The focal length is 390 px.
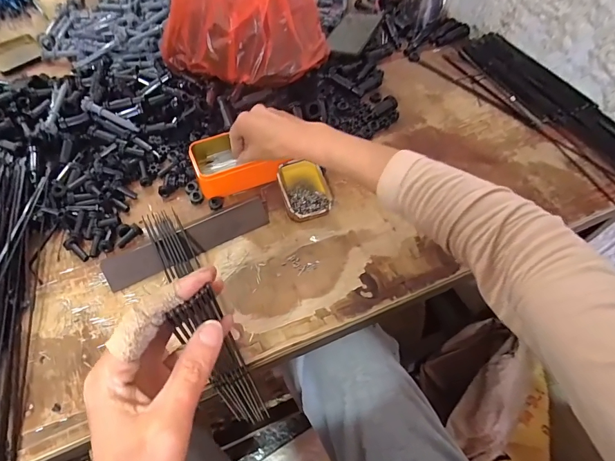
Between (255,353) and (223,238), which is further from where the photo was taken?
(223,238)

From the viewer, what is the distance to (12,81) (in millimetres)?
649

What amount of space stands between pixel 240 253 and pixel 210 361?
28.3 cm

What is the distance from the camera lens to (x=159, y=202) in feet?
1.726

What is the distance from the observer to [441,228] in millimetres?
390

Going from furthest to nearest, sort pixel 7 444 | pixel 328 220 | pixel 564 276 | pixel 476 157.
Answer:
1. pixel 476 157
2. pixel 328 220
3. pixel 7 444
4. pixel 564 276

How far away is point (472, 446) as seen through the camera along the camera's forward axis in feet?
2.845

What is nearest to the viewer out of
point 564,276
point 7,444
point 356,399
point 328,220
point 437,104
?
point 564,276

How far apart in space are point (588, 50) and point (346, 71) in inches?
13.12

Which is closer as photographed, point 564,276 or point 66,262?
point 564,276

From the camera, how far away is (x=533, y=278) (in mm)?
319

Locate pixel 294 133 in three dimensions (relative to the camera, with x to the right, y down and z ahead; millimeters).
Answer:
(-18, -112, 446)

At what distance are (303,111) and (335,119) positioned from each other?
0.057 m

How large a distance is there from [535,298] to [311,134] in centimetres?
26.5

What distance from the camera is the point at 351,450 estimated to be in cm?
47.2

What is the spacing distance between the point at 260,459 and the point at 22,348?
764mm

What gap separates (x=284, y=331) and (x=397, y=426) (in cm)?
17.4

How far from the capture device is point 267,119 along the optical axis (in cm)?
46.1

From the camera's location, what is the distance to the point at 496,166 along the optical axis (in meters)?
0.588

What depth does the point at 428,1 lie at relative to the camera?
71.8 cm

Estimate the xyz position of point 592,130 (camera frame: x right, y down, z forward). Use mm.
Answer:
(398, -140, 602)

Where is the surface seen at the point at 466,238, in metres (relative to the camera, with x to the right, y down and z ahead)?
(0.142, 0.008, 0.373)

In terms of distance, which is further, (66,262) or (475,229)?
(66,262)
